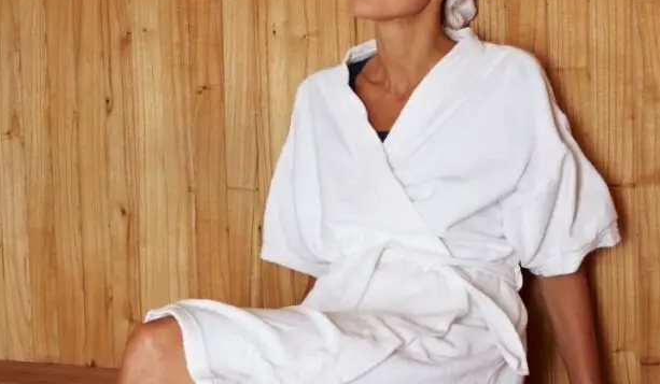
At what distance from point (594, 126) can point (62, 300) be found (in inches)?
53.9

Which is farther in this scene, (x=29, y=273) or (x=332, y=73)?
(x=29, y=273)

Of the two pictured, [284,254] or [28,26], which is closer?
[284,254]

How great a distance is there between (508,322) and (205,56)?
104cm

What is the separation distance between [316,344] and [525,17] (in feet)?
3.06

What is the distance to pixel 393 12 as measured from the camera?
2.00 metres

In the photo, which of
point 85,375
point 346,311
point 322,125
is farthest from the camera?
point 85,375

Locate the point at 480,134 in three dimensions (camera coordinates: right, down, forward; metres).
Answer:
(0.26, -0.10, 1.97)

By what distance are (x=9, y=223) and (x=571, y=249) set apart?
1.49m

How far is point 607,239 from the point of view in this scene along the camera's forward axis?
2029 millimetres

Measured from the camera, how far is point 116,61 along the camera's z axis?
266cm

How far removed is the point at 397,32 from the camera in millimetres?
2051

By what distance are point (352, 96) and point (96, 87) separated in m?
0.86

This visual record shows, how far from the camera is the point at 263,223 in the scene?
239cm

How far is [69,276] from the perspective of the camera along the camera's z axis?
2.77 metres

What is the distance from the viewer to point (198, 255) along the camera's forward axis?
2.61 meters

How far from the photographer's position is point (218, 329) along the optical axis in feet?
5.25

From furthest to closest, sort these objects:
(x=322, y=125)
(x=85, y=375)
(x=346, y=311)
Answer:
1. (x=85, y=375)
2. (x=322, y=125)
3. (x=346, y=311)

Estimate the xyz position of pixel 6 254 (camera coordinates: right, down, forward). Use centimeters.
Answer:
(-81, 16, 284)

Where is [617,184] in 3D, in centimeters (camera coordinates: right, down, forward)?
(56, -1, 218)

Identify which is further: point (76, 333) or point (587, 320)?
point (76, 333)

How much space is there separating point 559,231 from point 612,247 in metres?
0.27

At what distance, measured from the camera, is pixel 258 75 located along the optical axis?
2.50 m
